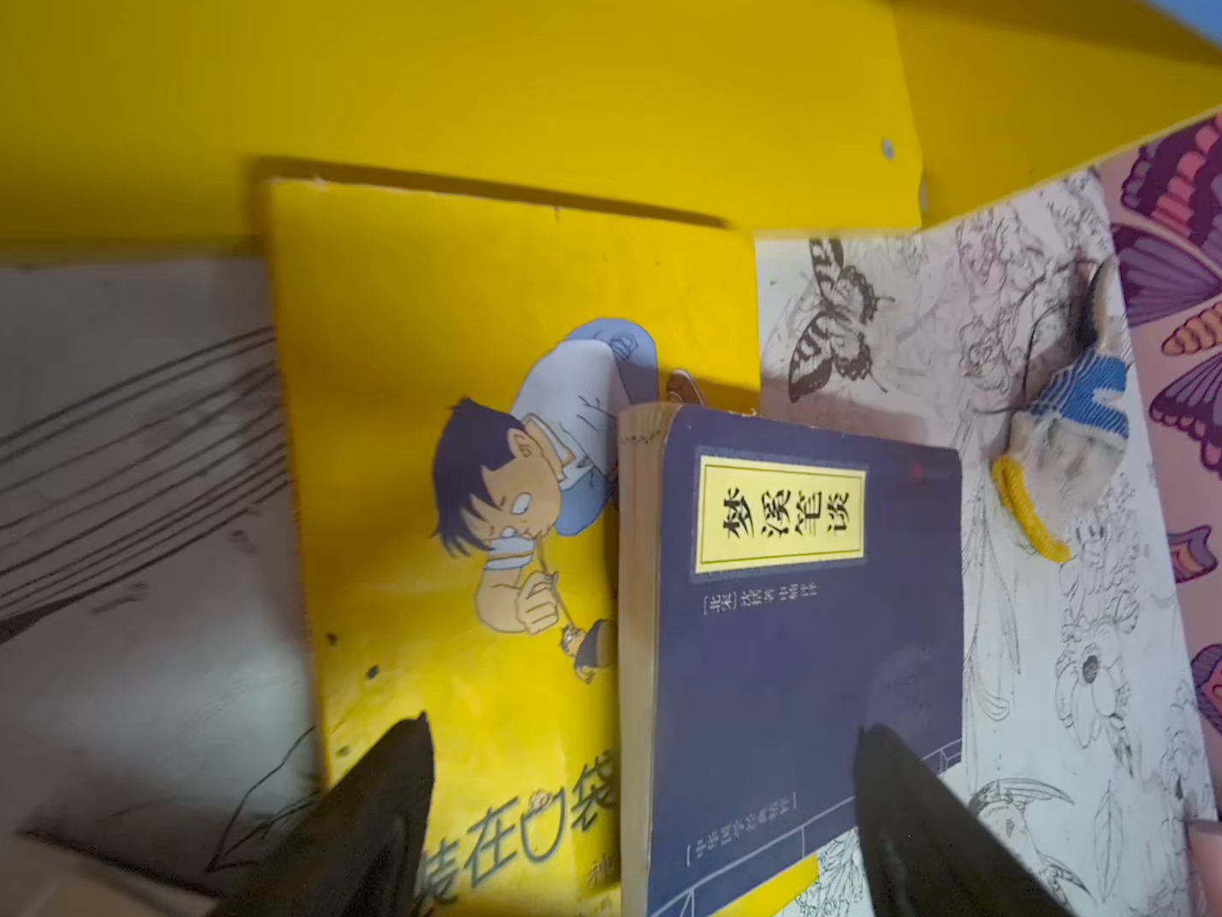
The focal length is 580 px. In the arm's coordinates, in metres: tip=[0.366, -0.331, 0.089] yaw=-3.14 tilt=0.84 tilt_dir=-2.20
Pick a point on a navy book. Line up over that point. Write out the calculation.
Navy book: at (790, 530)
Spot straight below the gripper: (498, 682)
Gap right in the picture ≈ 0.088 m
Gap up in the picture ≈ 0.036 m
Picture right, in the arm's axes = (cos(yaw), sin(yaw)) = (cos(-3.14), sin(-3.14)) = (-1.000, -0.002)
Picture up, in the arm's axes = (-sin(yaw), cos(yaw)) = (0.002, -1.000)
Move = gap right * picture right + gap up * picture up = 0.088 * (-1.000, -0.002) + 0.036 * (0.002, -1.000) = (-0.088, -0.036) m
Goal = tip + move = (0.366, -0.331) + (-0.088, -0.036) = (0.278, -0.367) m
Distance to move = sqrt((-0.088)^2 + (-0.036)^2) = 0.095 m
Lined up already (within 0.02 m)? 0.095 >= 0.02, so no
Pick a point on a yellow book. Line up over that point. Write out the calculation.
Yellow book: at (480, 322)
Spot straight below the gripper: (498, 682)
Gap right in the picture ≈ -0.011 m
Gap up in the picture ≈ 0.085 m
Picture right, in the arm's axes = (cos(yaw), sin(yaw)) = (cos(-3.14), sin(-3.14)) = (-1.000, -0.002)
Picture up, in the arm's axes = (-sin(yaw), cos(yaw)) = (0.002, -1.000)
Move = gap right * picture right + gap up * picture up = -0.011 * (-1.000, -0.002) + 0.085 * (0.002, -1.000) = (0.011, -0.085) m
Goal = tip + move = (0.366, -0.331) + (0.011, -0.085) = (0.377, -0.416) m
Distance to move = sqrt(0.011^2 + (-0.085)^2) = 0.086 m
Lined up already (within 0.02 m)? 0.086 >= 0.02, so no
